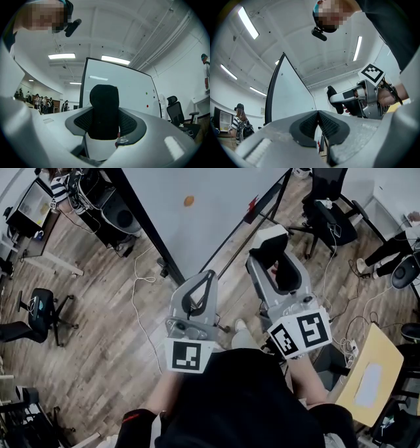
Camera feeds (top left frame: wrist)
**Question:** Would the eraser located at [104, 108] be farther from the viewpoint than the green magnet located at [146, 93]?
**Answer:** no

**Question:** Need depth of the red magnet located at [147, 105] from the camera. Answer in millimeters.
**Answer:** 471 mm

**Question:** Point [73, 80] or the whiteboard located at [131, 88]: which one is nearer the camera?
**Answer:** the whiteboard located at [131, 88]

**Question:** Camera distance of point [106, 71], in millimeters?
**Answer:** 445 mm

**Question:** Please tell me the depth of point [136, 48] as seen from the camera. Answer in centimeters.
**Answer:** 209.1 cm

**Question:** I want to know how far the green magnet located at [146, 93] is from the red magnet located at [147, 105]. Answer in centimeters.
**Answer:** 16.8 cm

